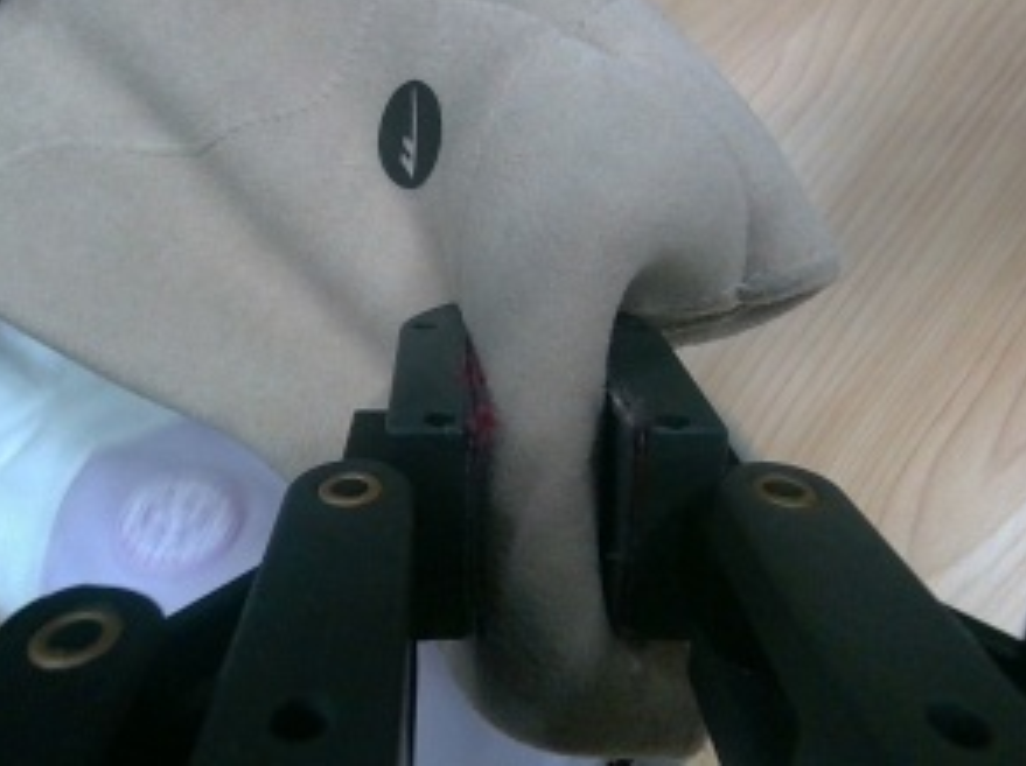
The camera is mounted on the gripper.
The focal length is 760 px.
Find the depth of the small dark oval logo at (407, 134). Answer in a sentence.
The depth at the small dark oval logo at (407, 134) is 11.9 centimeters.
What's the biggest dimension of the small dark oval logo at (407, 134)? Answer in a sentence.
Along its longest axis, the small dark oval logo at (407, 134) measures 1.6 centimeters.
